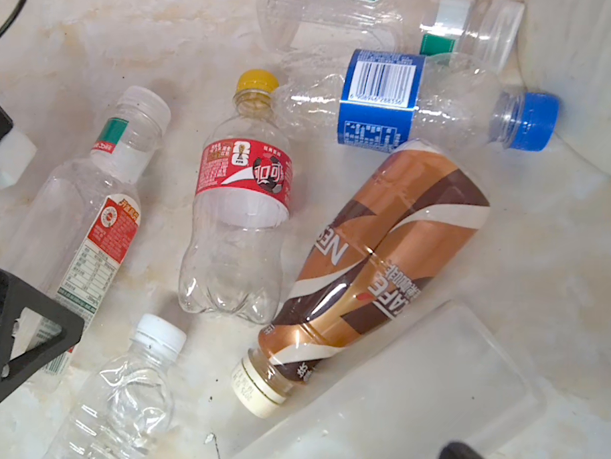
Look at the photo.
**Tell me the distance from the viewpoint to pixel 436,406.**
0.215 m from the camera.

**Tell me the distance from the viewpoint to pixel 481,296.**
0.282 m from the camera.

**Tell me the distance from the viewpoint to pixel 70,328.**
0.258 m from the camera.

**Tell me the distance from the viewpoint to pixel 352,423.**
0.218 m from the camera.

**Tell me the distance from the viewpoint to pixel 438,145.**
0.284 m from the camera.

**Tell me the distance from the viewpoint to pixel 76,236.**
0.264 m from the camera.

